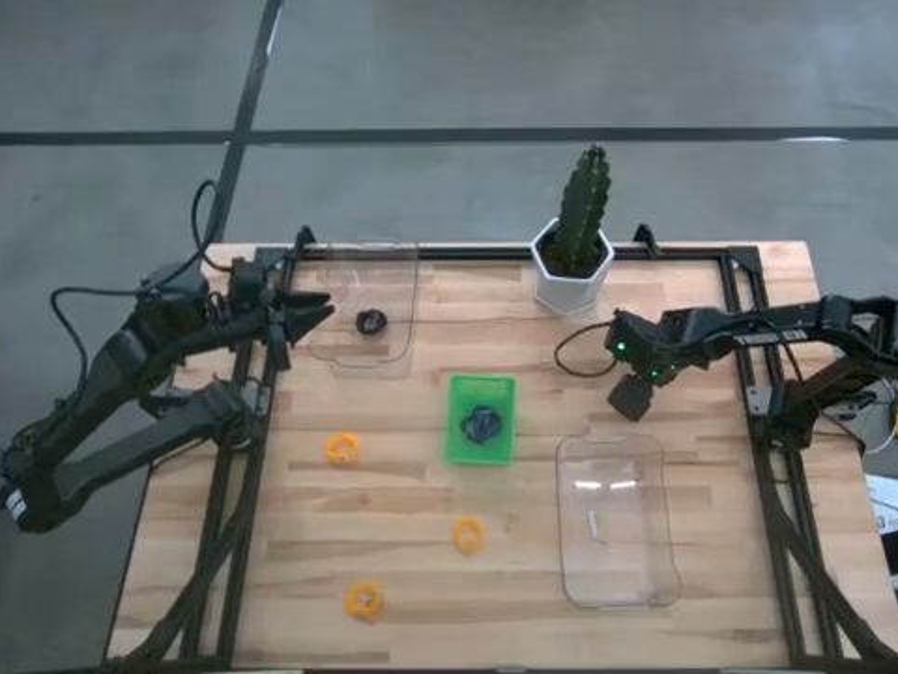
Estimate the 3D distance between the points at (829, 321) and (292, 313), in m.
0.67
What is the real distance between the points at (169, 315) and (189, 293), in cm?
5.0
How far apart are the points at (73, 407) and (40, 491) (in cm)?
11.7
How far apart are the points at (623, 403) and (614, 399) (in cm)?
1.6
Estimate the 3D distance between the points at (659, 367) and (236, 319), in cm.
61.5
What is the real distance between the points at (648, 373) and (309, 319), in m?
0.53
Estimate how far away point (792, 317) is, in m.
0.73
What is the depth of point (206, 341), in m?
0.77
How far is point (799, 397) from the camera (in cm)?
87.6
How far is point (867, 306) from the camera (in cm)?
70.7
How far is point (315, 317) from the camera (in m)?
0.83
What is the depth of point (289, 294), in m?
0.84
